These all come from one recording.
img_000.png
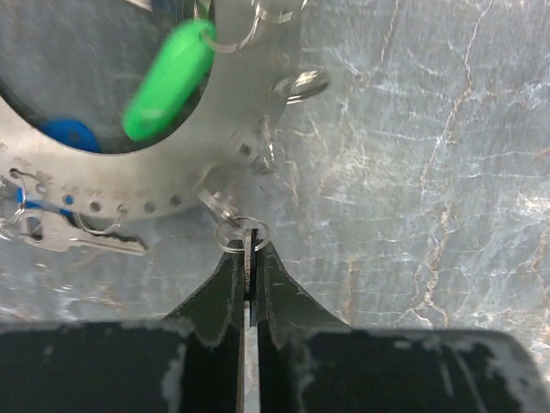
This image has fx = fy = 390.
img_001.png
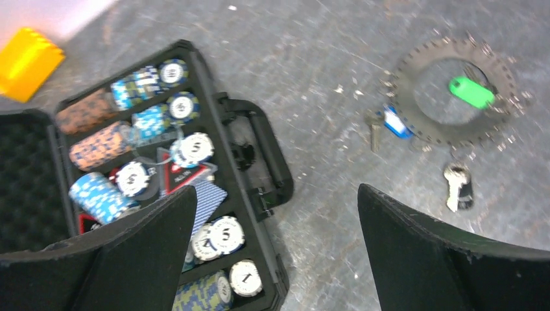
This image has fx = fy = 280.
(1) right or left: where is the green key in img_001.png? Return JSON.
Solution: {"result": "right"}
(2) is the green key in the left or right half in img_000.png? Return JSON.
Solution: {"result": "left"}
